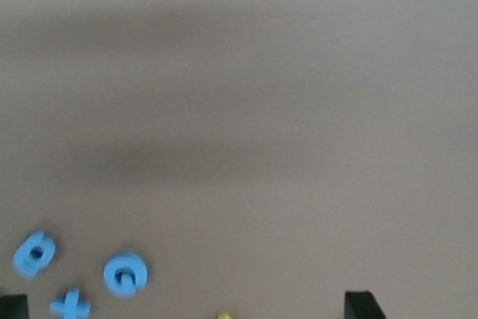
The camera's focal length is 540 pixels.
- From the camera's view, which way, right or left, would the gripper need to slide to meet the blue cross-shaped letter at 69,307?
- Left
- To slide the blue cross-shaped letter at 69,307 toward the centre of the photo, which side of it should you push on, right or left?
- Left
